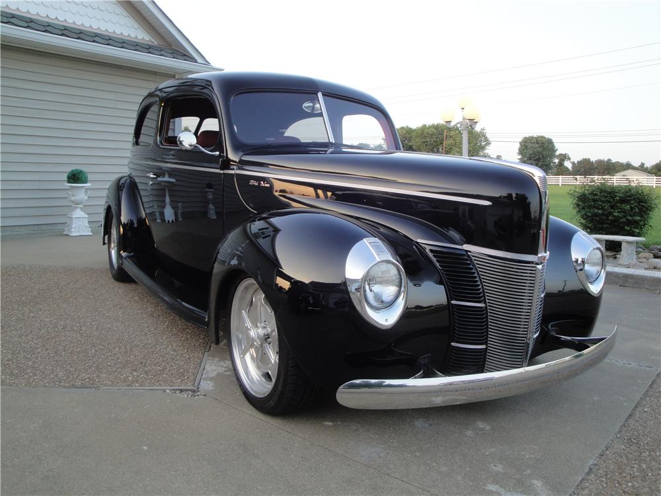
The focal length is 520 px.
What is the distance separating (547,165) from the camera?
6038 cm

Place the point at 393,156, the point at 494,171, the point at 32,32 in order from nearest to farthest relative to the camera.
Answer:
the point at 494,171, the point at 393,156, the point at 32,32

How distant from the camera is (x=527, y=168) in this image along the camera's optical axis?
2496mm

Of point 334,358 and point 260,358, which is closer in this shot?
point 334,358

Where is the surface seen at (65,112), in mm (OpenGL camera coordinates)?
(-4245, 2173, -8391)

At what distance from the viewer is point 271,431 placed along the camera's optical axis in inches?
97.8

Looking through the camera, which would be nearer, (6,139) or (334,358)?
(334,358)

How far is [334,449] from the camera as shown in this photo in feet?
7.73

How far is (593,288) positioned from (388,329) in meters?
1.40

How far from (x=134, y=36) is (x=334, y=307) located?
9.09 m

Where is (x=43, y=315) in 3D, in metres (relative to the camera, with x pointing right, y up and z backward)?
(-2.23, -0.52, -4.07)

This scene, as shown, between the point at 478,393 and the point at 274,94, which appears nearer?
the point at 478,393

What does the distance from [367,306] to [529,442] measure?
107 centimetres

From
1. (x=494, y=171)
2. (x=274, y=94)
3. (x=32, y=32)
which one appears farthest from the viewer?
(x=32, y=32)

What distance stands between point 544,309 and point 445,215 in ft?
2.43

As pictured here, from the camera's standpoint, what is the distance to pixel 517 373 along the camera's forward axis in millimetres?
2129

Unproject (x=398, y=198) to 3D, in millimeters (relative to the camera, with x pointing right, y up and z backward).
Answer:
(341, 246, -2615)

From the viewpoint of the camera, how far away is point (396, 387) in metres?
2.06

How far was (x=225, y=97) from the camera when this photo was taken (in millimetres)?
3449

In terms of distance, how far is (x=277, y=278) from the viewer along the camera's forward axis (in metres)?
2.34

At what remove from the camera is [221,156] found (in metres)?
3.34

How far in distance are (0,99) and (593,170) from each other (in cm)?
5896

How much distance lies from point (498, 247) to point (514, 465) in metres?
0.95
